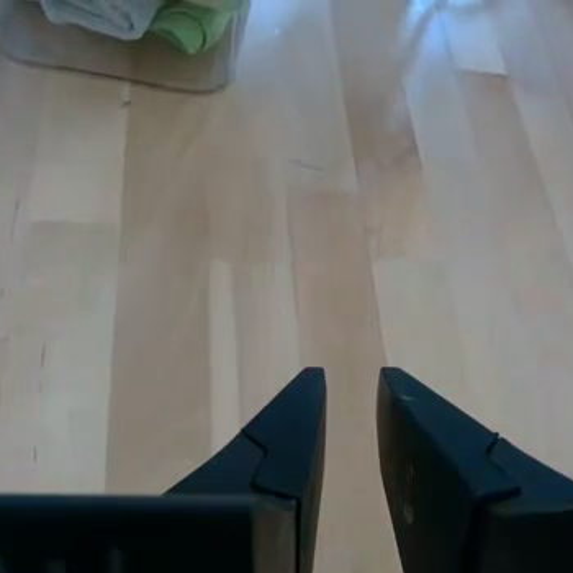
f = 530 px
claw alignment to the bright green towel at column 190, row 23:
left by 8 centimetres, then up by 10 centimetres
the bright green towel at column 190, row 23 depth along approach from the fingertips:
26 centimetres
